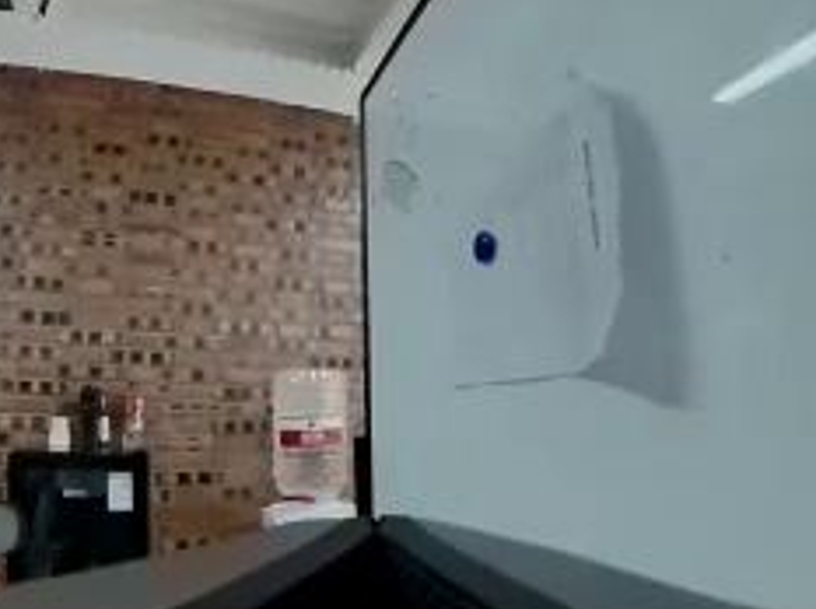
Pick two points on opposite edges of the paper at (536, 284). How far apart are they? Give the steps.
Actual size: about 17.5 cm
Edges: (529, 137), (542, 378)
Size in the image = sqrt((542 - 529)^2 + (378 - 137)^2) = 241 px
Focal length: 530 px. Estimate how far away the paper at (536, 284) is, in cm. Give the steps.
Depth = focal length * actual size / size in the image = 530 * 17.5 / 241 = 38.5 cm
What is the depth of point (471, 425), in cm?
43.9
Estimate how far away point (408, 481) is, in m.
0.558
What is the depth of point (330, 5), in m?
1.975
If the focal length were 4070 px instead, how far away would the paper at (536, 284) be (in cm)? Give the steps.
Depth = focal length * actual size / size in the image = 4070 * 17.5 / 241 = 295.5 cm
